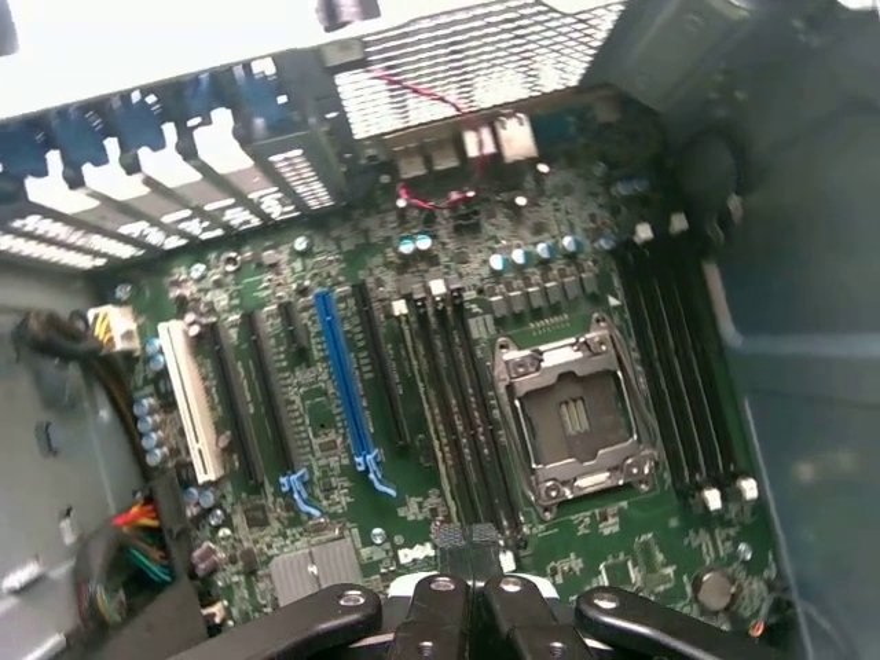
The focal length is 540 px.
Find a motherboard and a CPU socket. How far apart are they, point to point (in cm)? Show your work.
Motherboard: pixel (344, 550), depth: about 29.4 cm
CPU socket: pixel (571, 413), depth: about 30.2 cm
Gap in the image plane: about 14.5 cm
Depth gap = 30.2 - 29.4 = 0.8 cm
Total distance = sqrt(gap in the image plane^2 + depth gap^2) = sqrt(14.5^2 + 0.8^2) = 14.5 cm
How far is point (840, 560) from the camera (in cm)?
25.6
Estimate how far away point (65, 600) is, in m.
0.222
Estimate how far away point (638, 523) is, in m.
0.304
